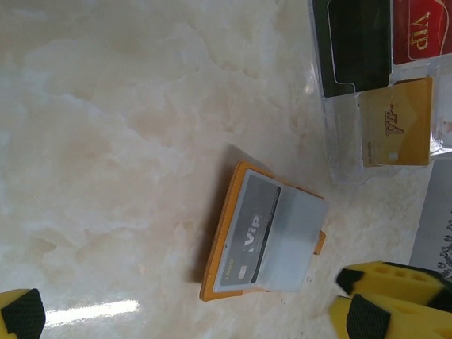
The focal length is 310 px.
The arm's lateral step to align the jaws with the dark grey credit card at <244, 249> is four centimetres right.
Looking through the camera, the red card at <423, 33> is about twenty-seven centimetres away.
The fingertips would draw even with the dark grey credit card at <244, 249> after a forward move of thirteen centimetres.
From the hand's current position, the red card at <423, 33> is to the right.
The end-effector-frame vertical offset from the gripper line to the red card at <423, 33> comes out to eight centimetres up.
